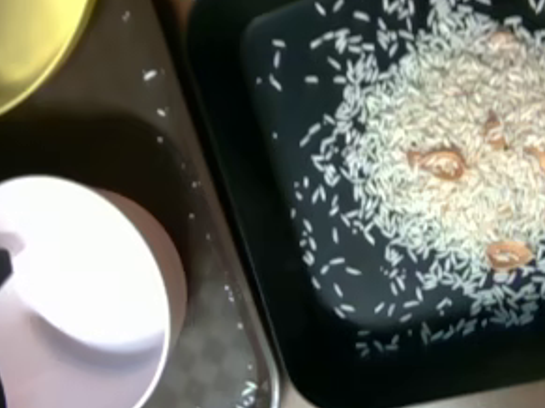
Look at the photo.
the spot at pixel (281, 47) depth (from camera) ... 27.6 centimeters
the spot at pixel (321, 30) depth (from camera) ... 27.0 centimeters
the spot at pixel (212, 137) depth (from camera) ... 26.5 centimeters
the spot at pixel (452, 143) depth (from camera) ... 25.3 centimeters
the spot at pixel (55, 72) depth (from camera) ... 30.9 centimeters
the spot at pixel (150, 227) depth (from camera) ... 28.2 centimeters
